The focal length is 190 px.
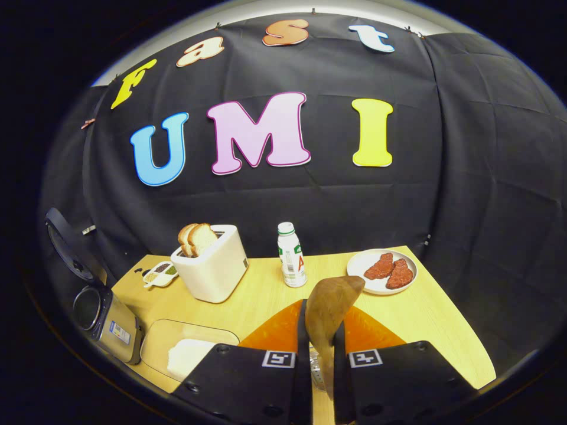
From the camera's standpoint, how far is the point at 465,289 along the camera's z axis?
482mm

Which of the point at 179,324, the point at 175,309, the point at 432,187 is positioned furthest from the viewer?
the point at 432,187

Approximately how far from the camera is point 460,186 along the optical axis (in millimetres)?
525

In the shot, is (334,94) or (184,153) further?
(184,153)

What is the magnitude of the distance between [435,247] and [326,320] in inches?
35.28

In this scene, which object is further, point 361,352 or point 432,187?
point 432,187

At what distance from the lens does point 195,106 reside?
1.856 ft

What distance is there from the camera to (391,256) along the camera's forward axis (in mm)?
487

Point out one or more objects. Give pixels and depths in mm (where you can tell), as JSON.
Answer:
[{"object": "brown wooden spoon", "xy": [327, 312], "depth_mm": 88}, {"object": "pale wooden table", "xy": [437, 319], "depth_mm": 241}, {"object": "green label", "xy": [291, 254], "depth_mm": 445}, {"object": "little sectioned condiment dish", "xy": [160, 273]}]

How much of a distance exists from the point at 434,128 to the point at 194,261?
1.023 metres

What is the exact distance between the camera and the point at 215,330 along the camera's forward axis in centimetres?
34.4

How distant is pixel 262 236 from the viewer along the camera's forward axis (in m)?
0.726

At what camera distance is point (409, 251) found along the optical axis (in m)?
0.532

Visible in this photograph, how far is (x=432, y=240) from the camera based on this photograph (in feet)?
2.246

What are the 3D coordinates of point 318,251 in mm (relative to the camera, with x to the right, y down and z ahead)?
(135, 179, 738)

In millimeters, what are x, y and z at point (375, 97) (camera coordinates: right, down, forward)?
(324, -512, 539)

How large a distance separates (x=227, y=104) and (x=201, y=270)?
61.1 centimetres

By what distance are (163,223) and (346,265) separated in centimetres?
75.1
